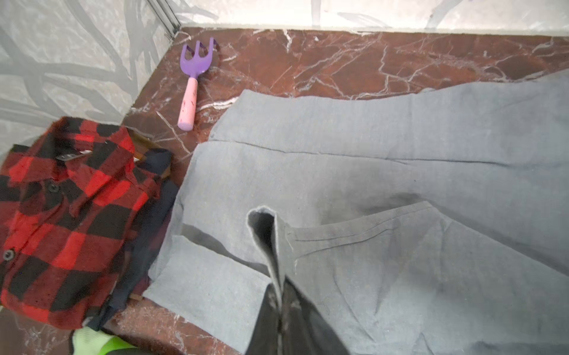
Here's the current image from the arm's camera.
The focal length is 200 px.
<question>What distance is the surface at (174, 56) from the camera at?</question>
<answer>It's about 46.3cm away.</answer>
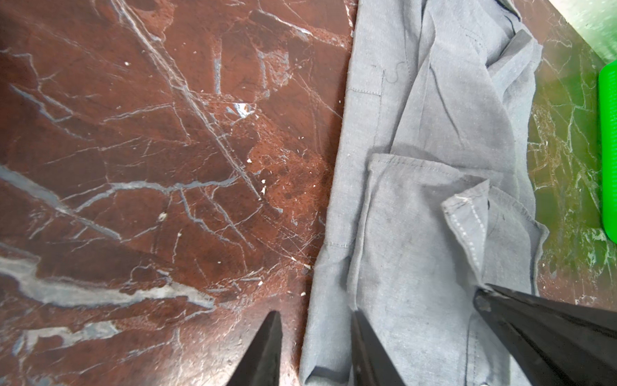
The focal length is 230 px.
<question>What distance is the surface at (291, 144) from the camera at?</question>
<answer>It's about 17.1cm away.</answer>
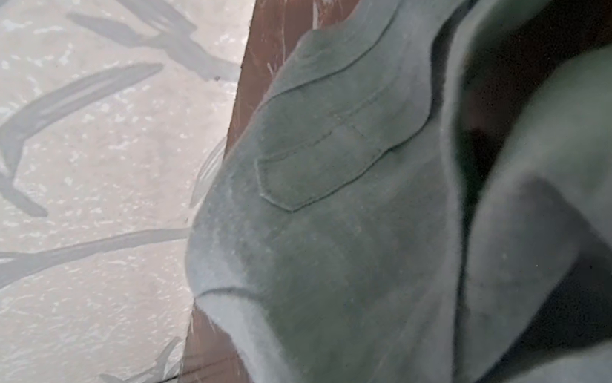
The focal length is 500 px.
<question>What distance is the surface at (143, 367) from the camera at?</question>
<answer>It's about 77.2cm away.</answer>
